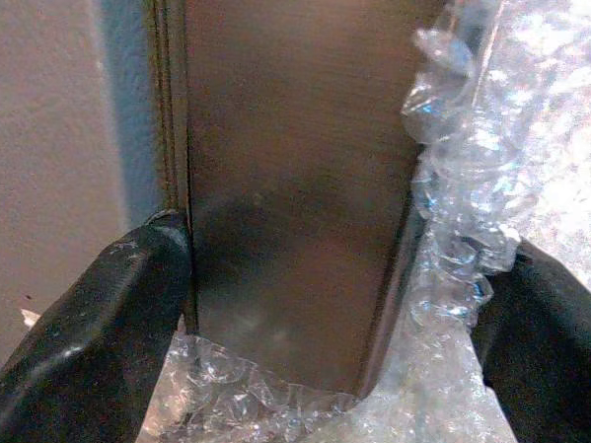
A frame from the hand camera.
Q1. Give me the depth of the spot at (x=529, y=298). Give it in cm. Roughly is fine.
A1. 7 centimeters

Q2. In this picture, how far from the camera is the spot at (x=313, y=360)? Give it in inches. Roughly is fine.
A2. 4 inches

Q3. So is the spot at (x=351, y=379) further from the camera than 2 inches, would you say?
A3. Yep

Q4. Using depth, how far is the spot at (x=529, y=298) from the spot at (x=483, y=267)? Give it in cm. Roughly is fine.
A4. 1 centimeter

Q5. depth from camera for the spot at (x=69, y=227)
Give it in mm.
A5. 103 millimeters

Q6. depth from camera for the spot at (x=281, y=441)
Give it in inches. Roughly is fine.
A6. 4 inches

